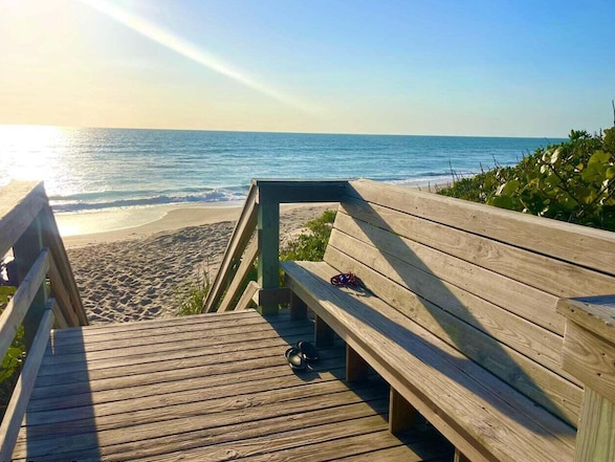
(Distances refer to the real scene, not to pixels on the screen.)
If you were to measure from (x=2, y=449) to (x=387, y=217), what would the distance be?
2.36 metres

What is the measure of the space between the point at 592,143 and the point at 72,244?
1099cm

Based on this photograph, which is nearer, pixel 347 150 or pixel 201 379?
pixel 201 379

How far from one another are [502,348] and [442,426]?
16.9 inches

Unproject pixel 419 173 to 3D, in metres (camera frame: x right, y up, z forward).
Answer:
(7.58, 3.89, 33.62)

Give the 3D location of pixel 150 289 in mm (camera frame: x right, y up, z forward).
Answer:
(-2516, -940, 7994)

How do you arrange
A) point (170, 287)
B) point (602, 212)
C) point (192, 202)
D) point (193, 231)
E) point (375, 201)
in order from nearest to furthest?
point (602, 212) → point (375, 201) → point (170, 287) → point (193, 231) → point (192, 202)

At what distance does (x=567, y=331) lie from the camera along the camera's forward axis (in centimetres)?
112

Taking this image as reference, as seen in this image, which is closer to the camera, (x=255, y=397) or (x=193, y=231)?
(x=255, y=397)

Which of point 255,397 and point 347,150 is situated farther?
point 347,150

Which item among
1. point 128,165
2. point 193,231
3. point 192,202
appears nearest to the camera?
point 193,231

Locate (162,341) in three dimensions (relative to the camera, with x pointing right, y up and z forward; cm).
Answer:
(-102, -78, 353)

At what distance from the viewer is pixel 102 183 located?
25.5 metres

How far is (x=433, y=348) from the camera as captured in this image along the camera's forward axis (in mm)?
2411

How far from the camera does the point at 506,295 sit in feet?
6.97

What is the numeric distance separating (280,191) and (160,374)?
1562 mm

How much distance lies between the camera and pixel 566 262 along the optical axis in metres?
1.85

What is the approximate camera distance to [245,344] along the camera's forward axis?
11.5 ft

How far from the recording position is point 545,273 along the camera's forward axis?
194 centimetres

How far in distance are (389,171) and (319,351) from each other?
33255mm

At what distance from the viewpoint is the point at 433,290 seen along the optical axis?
265 cm

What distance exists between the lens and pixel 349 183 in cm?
387

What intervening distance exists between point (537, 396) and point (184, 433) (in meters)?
1.62
